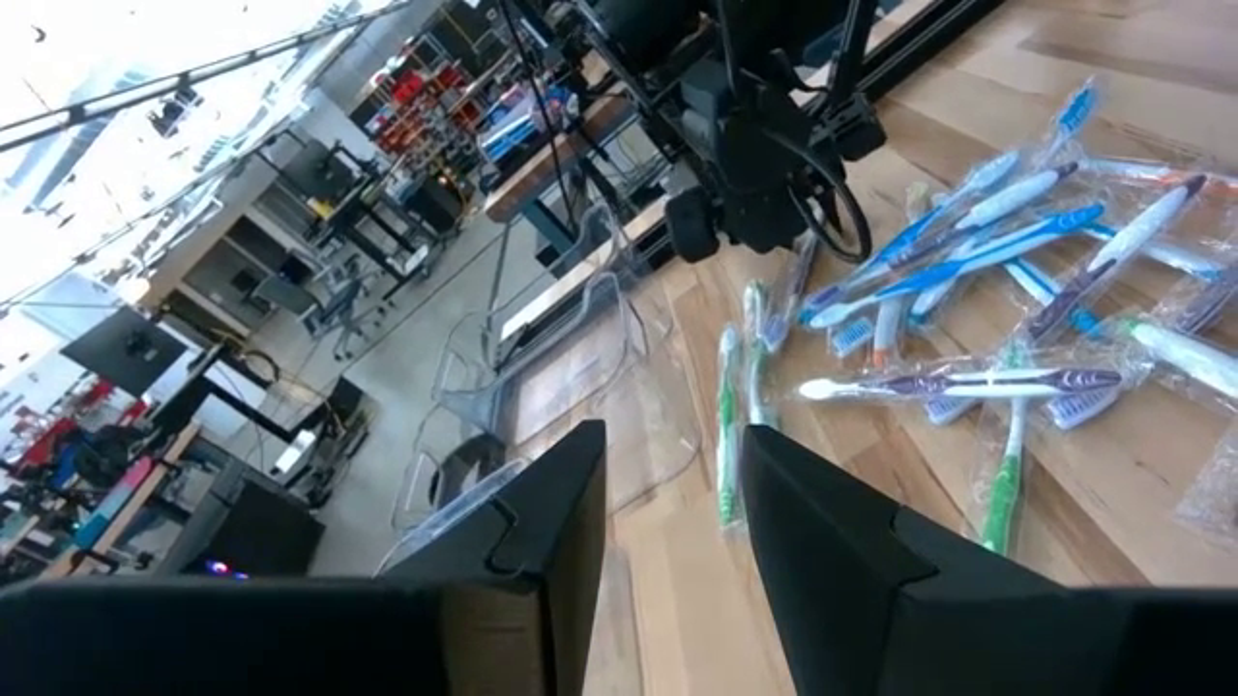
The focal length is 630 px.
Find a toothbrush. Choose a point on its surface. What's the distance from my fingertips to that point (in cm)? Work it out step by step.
Where the fingertips would meet: at (681, 462), depth ≈ 11.0 cm
Toothbrush: at (1157, 213), depth ≈ 33.0 cm
Forward = object depth − fingertip depth = 33.0 − 11.0 = 22.0 cm
Right of the fingertips ≈ 27.5 cm
Down from the fingertips ≈ -9.4 cm
Straight-line distance = √(forward² + right² + down²) = √(22.0² + 27.5² + (-9.4)²) = 36.5 cm
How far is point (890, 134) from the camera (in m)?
0.61
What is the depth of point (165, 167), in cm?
517.9
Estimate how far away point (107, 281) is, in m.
4.80
